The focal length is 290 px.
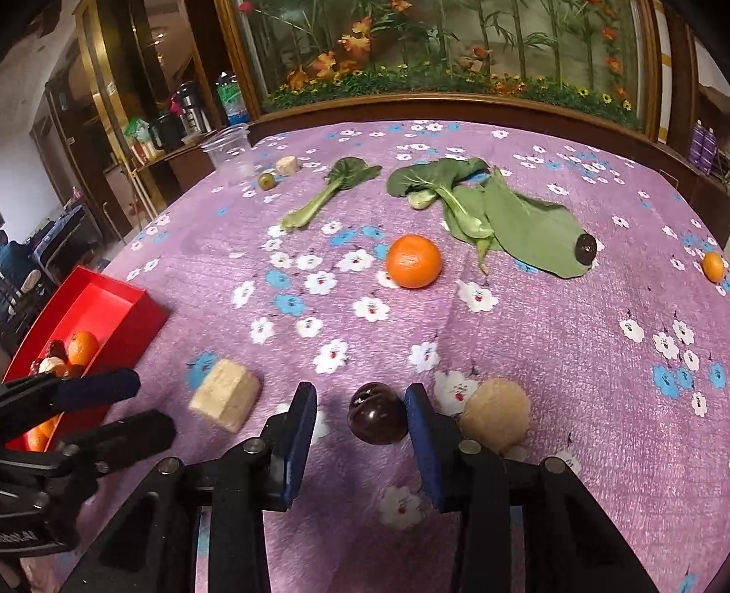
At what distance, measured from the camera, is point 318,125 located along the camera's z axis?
1.129 m

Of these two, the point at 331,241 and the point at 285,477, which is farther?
the point at 331,241

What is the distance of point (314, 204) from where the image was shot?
10.89 inches

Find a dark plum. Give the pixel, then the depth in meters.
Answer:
(378, 420), 0.106 meters

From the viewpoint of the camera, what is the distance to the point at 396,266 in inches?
6.80

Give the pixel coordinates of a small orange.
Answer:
(713, 266)

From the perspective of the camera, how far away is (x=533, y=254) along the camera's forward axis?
187mm

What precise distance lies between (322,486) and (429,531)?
5.1 centimetres

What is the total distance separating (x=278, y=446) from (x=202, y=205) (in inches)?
16.15

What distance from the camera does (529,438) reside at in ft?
0.352

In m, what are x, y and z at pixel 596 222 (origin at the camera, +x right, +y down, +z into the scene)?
(0.226, -0.076, 0.212)

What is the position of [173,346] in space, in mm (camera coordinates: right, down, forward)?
(-143, 35, 182)

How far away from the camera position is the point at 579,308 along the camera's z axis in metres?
0.150

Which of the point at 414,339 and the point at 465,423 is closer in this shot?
the point at 465,423

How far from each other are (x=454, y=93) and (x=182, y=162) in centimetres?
138.9

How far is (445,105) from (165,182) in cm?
188.4

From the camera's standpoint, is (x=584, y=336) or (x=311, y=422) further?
(x=584, y=336)

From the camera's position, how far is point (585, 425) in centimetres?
10.3

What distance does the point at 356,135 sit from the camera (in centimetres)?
46.2
